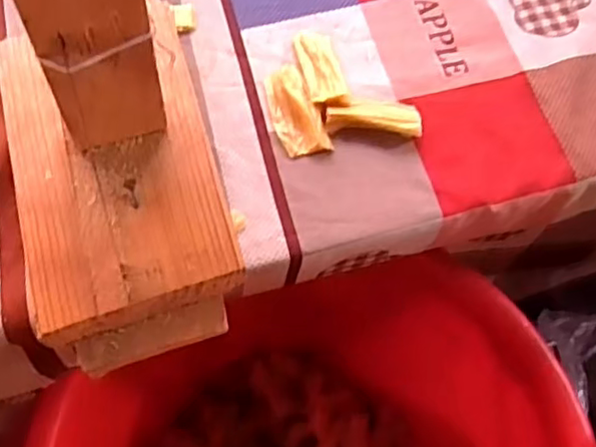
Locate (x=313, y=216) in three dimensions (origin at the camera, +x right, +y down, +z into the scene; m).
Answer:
(0.008, -0.003, 0.324)

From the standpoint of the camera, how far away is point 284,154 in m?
0.338

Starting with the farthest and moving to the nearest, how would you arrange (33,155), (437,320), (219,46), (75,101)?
(437,320), (219,46), (33,155), (75,101)

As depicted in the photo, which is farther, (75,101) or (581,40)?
(581,40)

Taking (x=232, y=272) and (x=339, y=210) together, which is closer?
(x=232, y=272)

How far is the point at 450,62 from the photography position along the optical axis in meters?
0.372

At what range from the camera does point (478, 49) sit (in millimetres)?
379

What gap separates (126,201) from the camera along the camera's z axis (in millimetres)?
274

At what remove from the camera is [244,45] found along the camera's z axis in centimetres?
37.0

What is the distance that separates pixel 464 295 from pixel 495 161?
4.61 inches

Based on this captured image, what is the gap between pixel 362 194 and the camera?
1.091 feet

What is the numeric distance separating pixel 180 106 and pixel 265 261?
85mm

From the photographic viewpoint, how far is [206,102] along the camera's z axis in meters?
0.349

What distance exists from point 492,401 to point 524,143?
0.629 feet

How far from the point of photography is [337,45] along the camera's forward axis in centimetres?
37.2

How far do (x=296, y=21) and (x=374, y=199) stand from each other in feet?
0.412

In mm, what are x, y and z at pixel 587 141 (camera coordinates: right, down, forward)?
(158, -45, 352)

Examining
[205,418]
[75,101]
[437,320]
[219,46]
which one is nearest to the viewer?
[75,101]

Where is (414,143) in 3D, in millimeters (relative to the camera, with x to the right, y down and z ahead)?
(63, -43, 347)

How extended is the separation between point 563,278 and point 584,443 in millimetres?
337

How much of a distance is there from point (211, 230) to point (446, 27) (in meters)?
0.207

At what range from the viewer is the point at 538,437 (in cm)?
40.5
